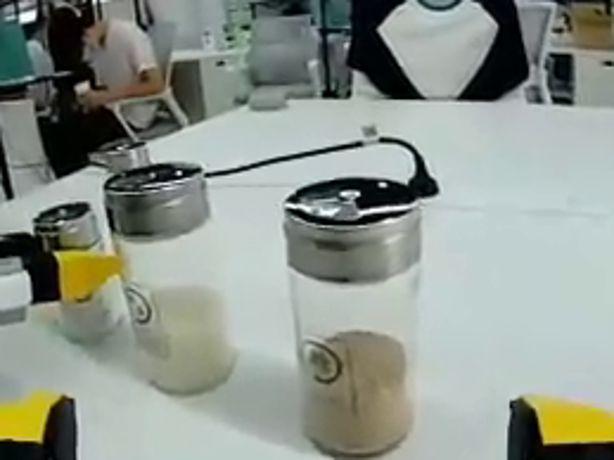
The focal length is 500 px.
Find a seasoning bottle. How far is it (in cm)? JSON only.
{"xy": [352, 228], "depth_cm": 17.2}
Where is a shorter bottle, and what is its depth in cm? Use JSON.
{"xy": [67, 226], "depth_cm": 29.1}
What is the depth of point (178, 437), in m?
0.225
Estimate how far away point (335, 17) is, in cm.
383.4
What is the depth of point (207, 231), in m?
0.248
